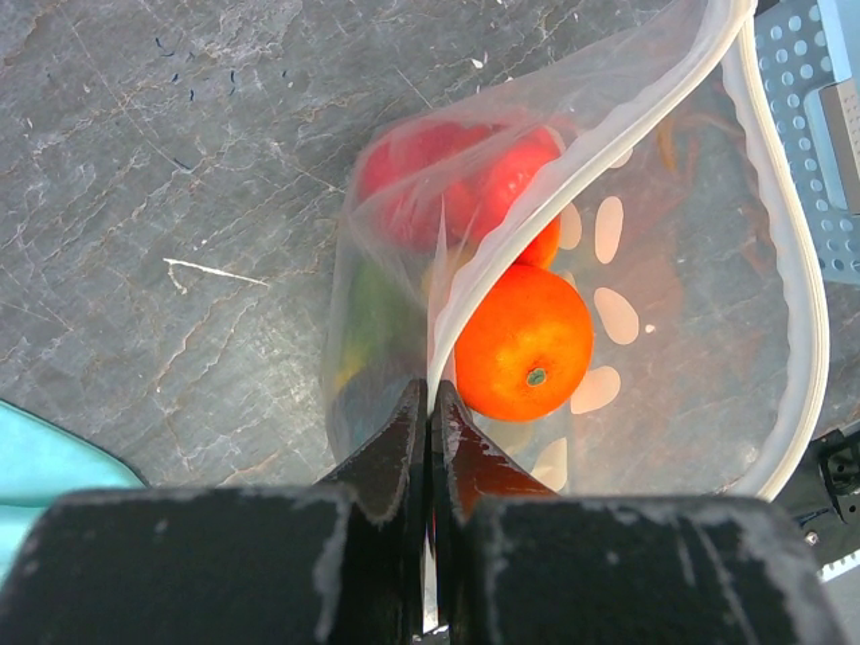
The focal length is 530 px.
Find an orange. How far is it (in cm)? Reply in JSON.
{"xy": [527, 341], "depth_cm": 23.8}
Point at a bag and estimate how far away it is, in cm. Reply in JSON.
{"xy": [688, 255], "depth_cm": 38.7}
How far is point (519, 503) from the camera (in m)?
0.033
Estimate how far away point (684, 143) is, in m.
0.372
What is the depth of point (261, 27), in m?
0.323
